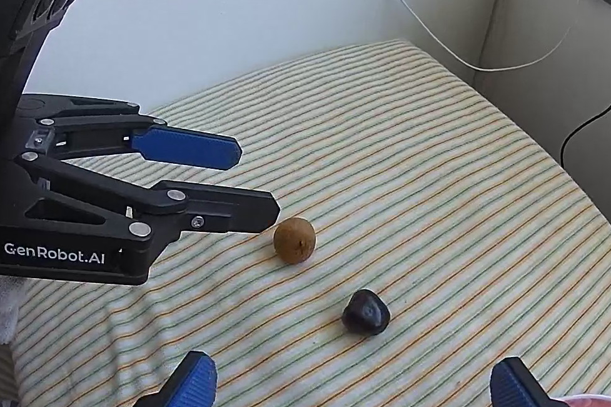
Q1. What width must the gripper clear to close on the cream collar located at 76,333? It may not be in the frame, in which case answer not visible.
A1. not visible

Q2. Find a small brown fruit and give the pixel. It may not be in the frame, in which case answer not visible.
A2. 295,240

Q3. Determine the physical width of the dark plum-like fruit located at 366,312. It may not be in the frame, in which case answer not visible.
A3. Something like 24 mm.

